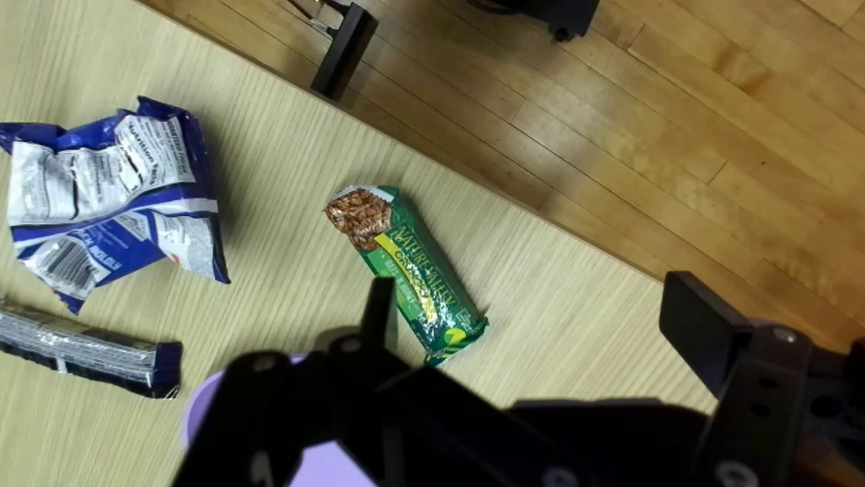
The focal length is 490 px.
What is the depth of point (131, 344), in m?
0.363
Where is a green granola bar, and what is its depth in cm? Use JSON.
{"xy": [416, 274], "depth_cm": 31.5}
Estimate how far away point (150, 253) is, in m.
0.336
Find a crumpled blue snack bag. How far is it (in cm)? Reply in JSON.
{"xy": [108, 196], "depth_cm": 30.5}
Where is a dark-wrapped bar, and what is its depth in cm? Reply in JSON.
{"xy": [94, 349], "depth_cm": 35.8}
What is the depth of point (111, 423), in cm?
39.6
